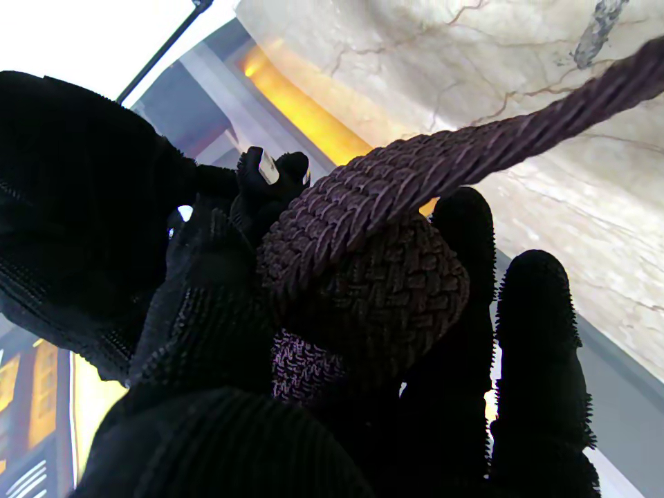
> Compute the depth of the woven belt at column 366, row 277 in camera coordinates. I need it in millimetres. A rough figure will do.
About 88 millimeters.
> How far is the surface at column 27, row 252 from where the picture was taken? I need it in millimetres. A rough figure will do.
About 121 millimeters.
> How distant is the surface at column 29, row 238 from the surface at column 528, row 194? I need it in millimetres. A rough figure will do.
About 291 millimeters.
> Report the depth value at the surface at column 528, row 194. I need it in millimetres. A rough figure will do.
About 278 millimeters.
